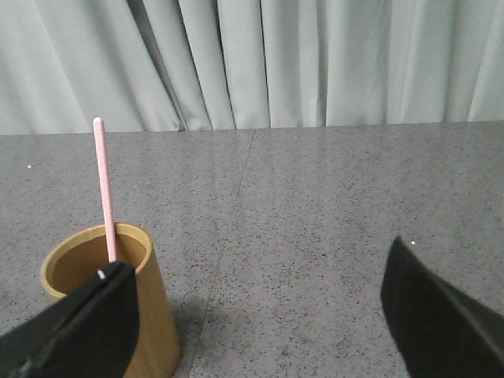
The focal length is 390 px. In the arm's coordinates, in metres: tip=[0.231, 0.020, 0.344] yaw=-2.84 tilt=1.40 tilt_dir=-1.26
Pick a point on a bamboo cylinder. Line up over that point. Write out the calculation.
Bamboo cylinder: at (150, 306)
Spot straight below the gripper: below the image
Error right in the image ≈ -0.098 m
Error up in the image ≈ 0.126 m
Image right, in the arm's axes = (cos(yaw), sin(yaw)) = (cos(-2.84), sin(-2.84)) = (-0.955, -0.297)
Image up, in the arm's axes = (-sin(yaw), cos(yaw)) = (0.297, -0.955)
Move = error right * image right + error up * image up = -0.098 * (-0.955, -0.297) + 0.126 * (0.297, -0.955) = (0.131, -0.091) m
Goal = tip + move = (0.231, 0.020) + (0.131, -0.091) = (0.362, -0.071) m
Distance to move = sqrt(0.131^2 + (-0.091)^2) = 0.160 m
Lined up to begin with (within 0.02 m)? 0.160 >= 0.02, so no
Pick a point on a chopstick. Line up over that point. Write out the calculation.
Chopstick: at (102, 187)
Spot straight below the gripper: below the image
Error right in the image ≈ -0.132 m
Error up in the image ≈ 0.186 m
Image right, in the arm's axes = (cos(yaw), sin(yaw)) = (cos(-2.84), sin(-2.84)) = (-0.955, -0.297)
Image up, in the arm's axes = (-sin(yaw), cos(yaw)) = (0.297, -0.955)
Move = error right * image right + error up * image up = -0.132 * (-0.955, -0.297) + 0.186 * (0.297, -0.955) = (0.181, -0.138) m
Goal = tip + move = (0.231, 0.020) + (0.181, -0.138) = (0.412, -0.118) m
Distance to move = sqrt(0.181^2 + (-0.138)^2) = 0.228 m
Lined up to begin with (within 0.02 m)? 0.228 >= 0.02, so no
